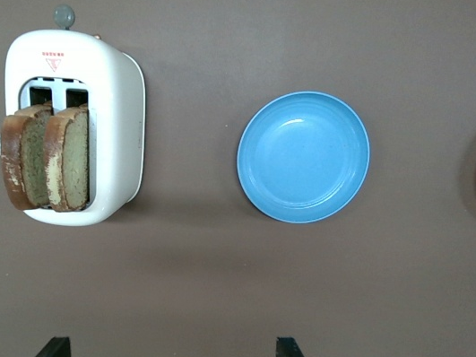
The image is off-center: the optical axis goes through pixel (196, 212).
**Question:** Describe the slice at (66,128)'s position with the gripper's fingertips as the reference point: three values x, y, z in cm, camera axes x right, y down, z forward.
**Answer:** (-11.6, -14.4, 17.2)

